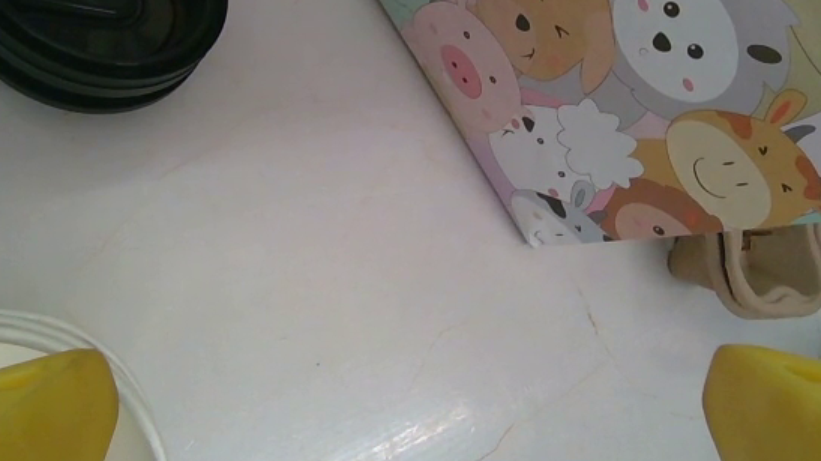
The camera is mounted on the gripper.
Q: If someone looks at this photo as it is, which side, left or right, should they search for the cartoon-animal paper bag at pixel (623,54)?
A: right
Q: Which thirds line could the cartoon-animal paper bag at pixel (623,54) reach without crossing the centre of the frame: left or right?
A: right
